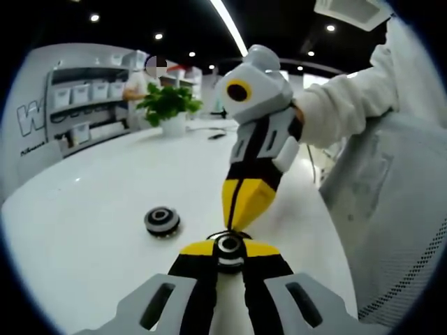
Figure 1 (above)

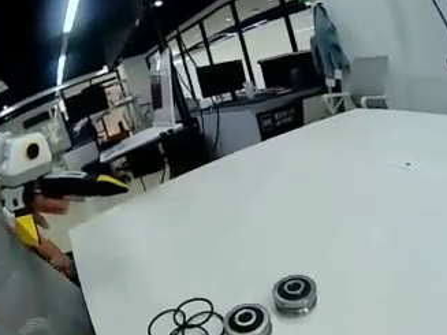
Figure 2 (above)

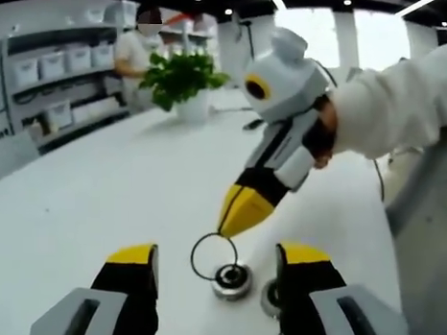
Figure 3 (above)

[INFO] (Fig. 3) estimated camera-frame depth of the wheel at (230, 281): 7 inches
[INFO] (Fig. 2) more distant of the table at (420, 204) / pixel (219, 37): Pixel (219, 37)
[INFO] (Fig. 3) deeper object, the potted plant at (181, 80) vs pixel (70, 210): The potted plant at (181, 80)
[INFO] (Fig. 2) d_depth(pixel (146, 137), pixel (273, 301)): 25 inches
